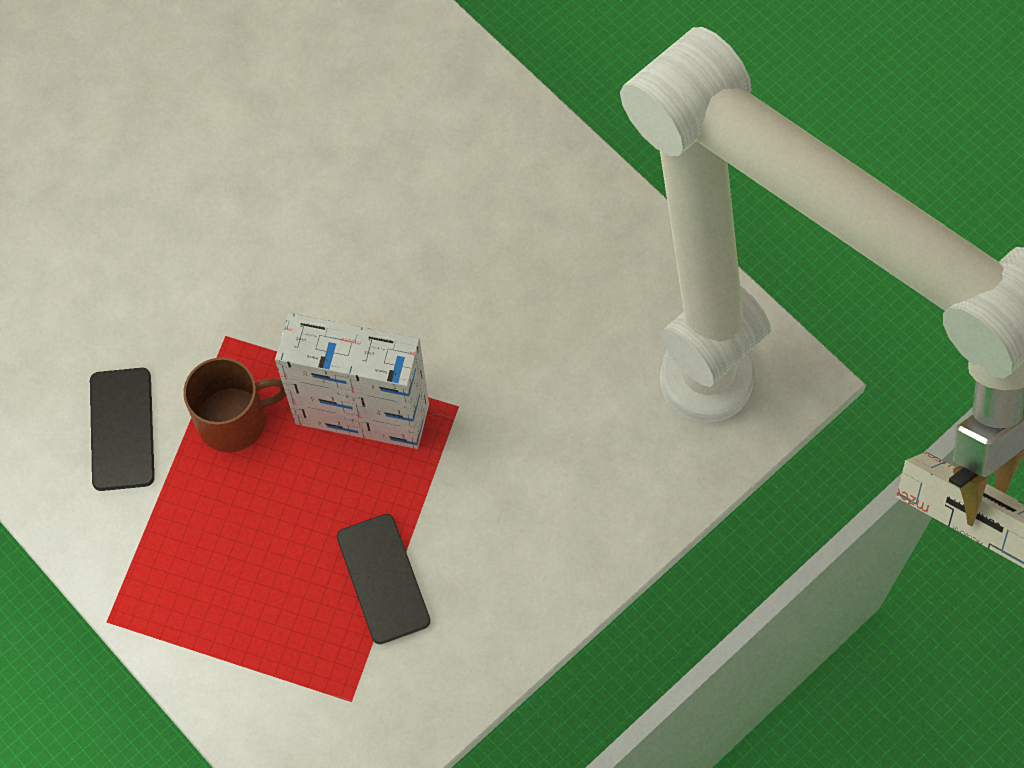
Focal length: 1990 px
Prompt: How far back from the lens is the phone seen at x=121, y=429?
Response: 2.49m

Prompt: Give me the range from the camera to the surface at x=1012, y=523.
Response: 2.07m

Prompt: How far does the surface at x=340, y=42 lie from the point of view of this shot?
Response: 2.70m

